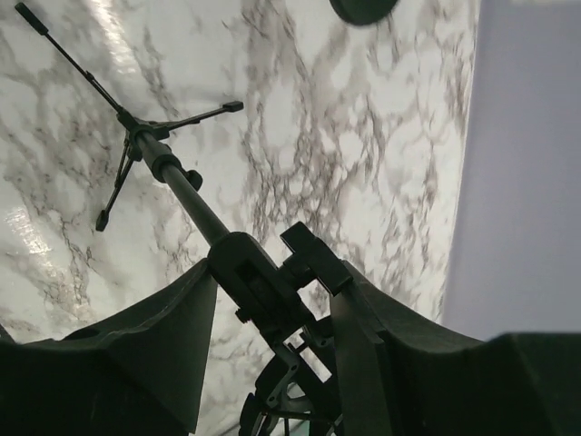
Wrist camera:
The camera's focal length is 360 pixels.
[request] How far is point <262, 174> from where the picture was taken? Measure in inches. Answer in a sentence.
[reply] The z-distance from the camera to point <262, 174> is 17.5 in.
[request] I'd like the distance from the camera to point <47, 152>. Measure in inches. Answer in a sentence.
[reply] The z-distance from the camera to point <47, 152> is 12.6 in.
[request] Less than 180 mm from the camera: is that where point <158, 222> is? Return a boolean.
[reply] False
